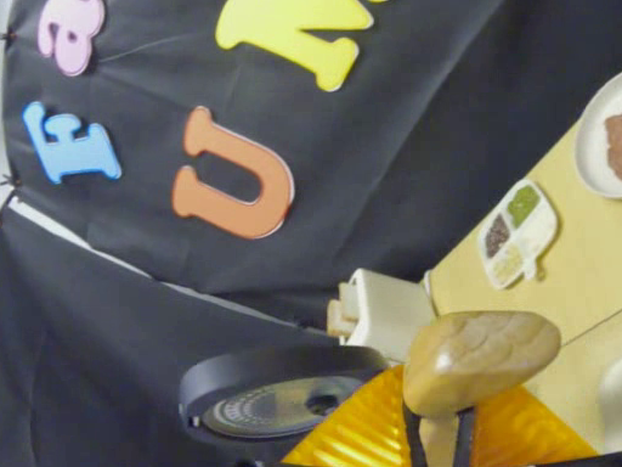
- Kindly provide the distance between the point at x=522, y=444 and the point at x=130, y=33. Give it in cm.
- Roughly 93.9 centimetres.
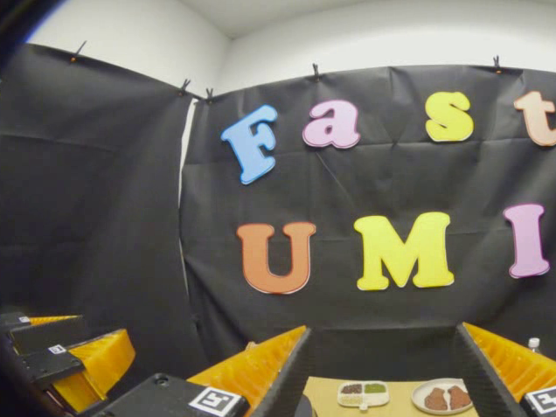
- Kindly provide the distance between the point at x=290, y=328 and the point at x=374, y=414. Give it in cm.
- Roughly 51.1 centimetres.
